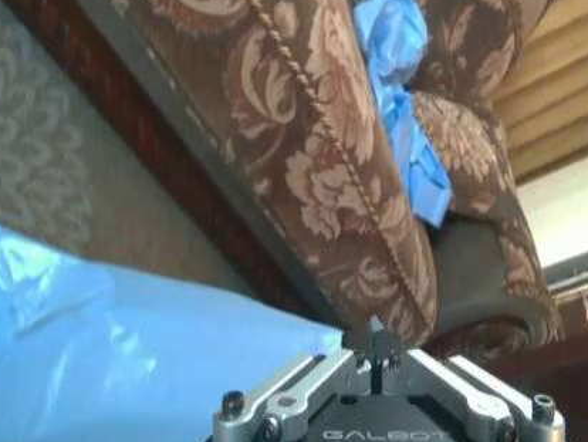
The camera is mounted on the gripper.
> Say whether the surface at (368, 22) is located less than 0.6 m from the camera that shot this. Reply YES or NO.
NO
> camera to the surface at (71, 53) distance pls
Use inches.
around 29.3 in
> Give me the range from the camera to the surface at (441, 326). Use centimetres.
around 123.1 cm
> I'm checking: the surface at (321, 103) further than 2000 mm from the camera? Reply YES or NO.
NO
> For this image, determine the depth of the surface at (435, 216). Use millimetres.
around 1122 mm
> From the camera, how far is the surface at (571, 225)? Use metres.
around 2.275 m
